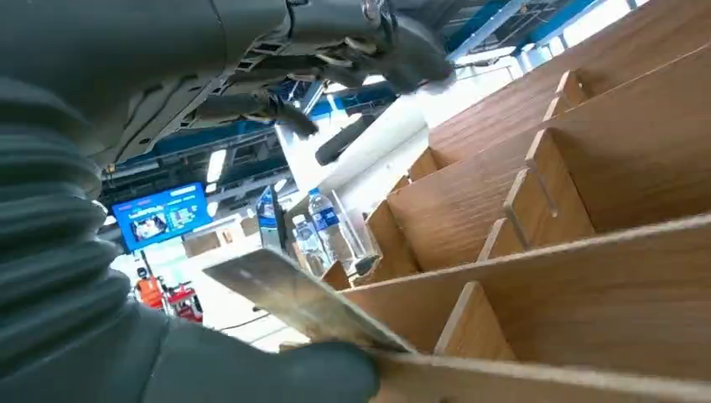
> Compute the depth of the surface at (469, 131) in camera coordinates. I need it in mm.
219
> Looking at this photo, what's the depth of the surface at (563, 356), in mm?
88
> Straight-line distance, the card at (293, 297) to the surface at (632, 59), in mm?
166
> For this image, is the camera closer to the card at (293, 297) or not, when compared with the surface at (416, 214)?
Yes
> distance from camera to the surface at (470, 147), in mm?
222
